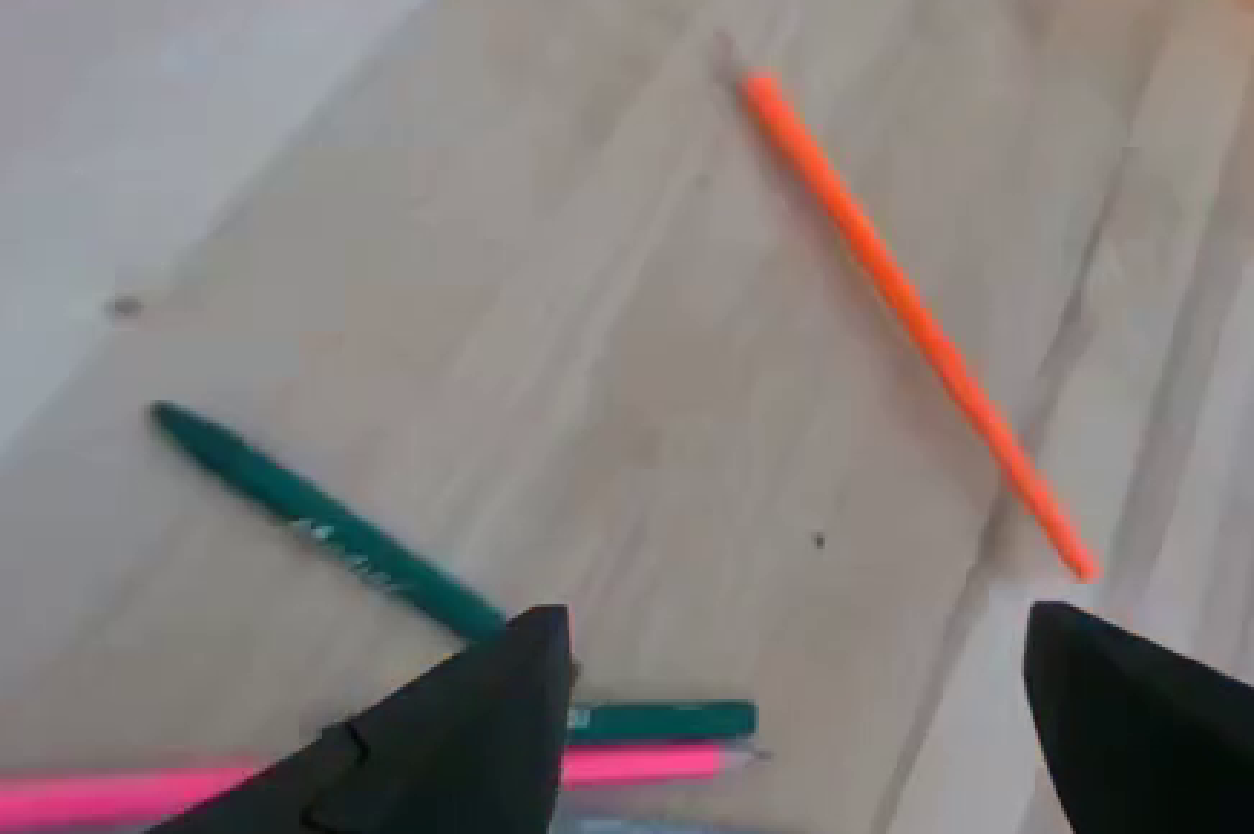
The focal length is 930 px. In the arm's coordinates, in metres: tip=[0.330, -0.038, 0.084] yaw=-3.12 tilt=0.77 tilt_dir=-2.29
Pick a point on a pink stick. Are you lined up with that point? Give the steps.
Pink stick: pixel (53, 806)
Where the gripper would land if lowered straight down: (522, 659)
Error right in the picture: about -0.075 m
Error up in the picture: about -0.022 m
Picture right, in the arm's axes = (cos(yaw), sin(yaw)) = (cos(-3.12), sin(-3.12)) = (-1.000, -0.022)
Picture up, in the arm's axes = (-sin(yaw), cos(yaw)) = (0.022, -1.000)
Move = error right * picture right + error up * picture up = -0.075 * (-1.000, -0.022) + (-0.022) * (0.022, -1.000) = (0.075, 0.024) m
New position = tip + move = (0.330, -0.038) + (0.075, 0.024) = (0.405, -0.014) m
Distance to move = sqrt(0.075^2 + 0.024^2) = 0.079 m
Lined up (within 0.02 m)? 0.079 >= 0.02, so no
